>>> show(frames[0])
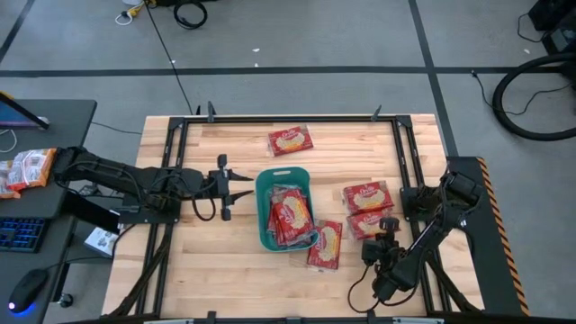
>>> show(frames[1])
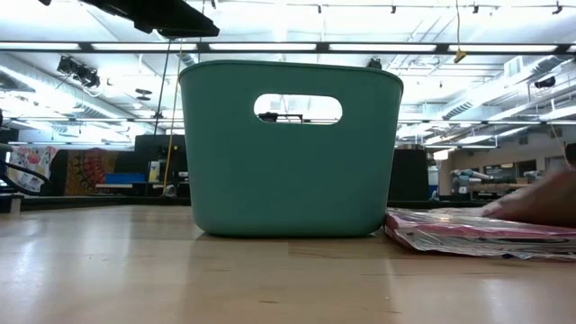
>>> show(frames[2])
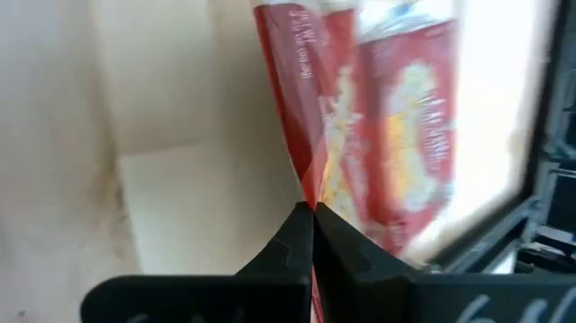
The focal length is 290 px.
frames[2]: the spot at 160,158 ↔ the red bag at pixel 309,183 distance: 6.6 cm
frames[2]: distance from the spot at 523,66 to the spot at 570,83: 11.0 cm
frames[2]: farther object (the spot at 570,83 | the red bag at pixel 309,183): the spot at 570,83
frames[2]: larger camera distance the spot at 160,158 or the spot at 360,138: the spot at 360,138
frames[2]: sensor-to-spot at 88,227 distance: 11.2 cm
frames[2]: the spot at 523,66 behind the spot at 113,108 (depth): 24.9 cm
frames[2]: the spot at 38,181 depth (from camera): 10.1 cm
